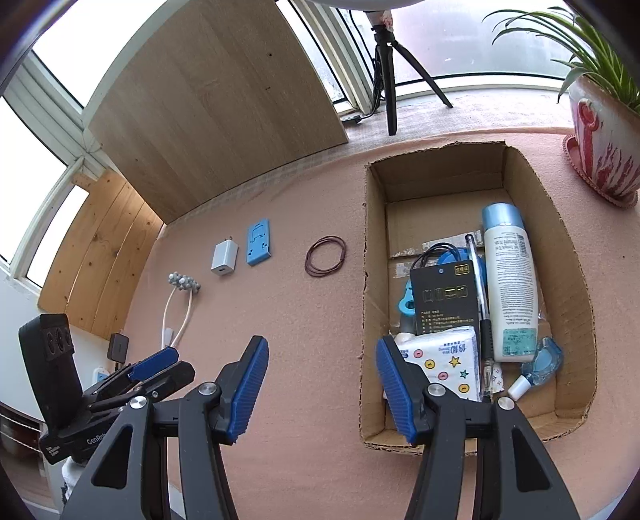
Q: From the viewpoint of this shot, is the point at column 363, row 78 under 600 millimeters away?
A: Yep.
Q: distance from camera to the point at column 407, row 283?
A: 22.2 centimeters.
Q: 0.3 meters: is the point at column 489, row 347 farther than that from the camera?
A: Nope.
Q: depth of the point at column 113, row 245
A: 48.0 centimeters.
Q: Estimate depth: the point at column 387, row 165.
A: 23.2 centimeters.
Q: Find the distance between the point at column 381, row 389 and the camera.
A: 16.8 centimeters.
